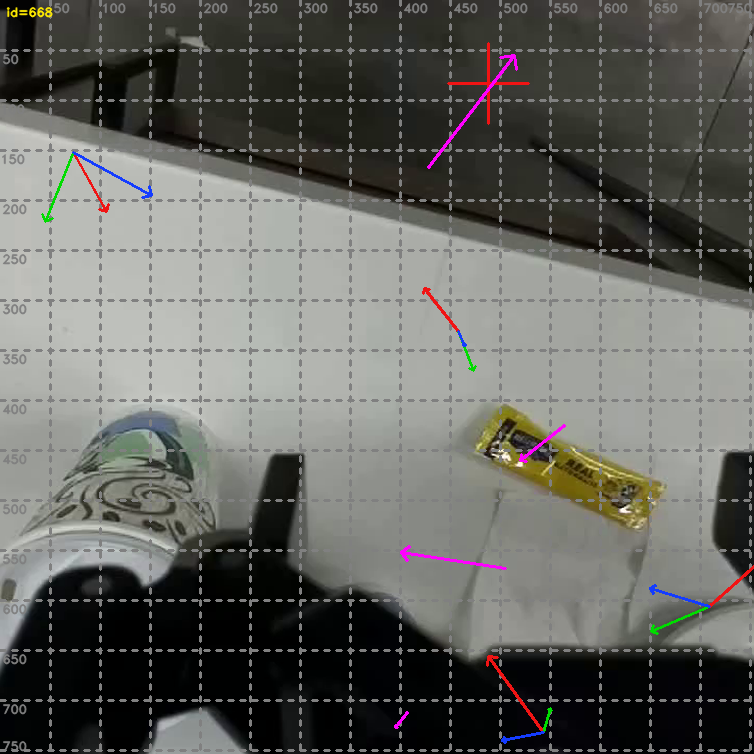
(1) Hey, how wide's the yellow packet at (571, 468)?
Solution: Approximately 2.7 cm.
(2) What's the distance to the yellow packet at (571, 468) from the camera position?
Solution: Approximately 38.7 cm.
